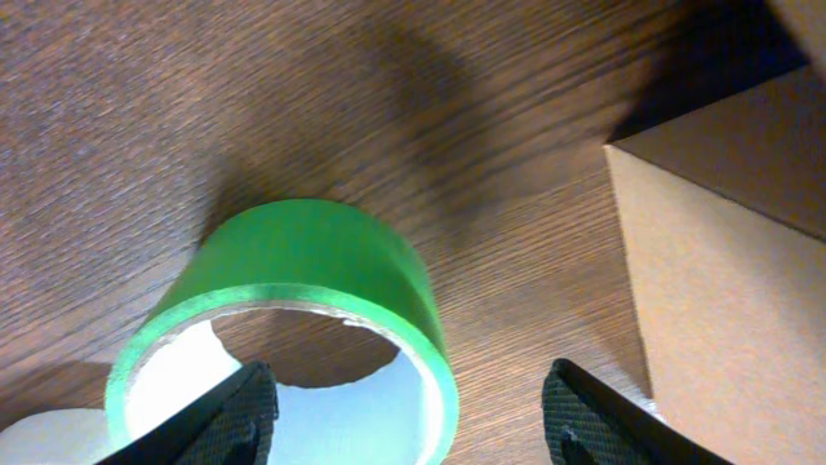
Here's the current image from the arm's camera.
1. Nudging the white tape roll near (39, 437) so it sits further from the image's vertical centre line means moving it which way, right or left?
Left.
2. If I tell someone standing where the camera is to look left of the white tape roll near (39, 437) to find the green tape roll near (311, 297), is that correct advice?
No.
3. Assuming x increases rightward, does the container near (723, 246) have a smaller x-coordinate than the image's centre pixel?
No.
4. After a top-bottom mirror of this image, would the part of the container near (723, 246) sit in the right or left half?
Right.
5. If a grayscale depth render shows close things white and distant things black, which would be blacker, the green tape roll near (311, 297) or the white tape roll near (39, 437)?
The white tape roll.
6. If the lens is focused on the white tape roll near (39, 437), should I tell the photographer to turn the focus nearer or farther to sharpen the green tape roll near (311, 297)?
Nearer.
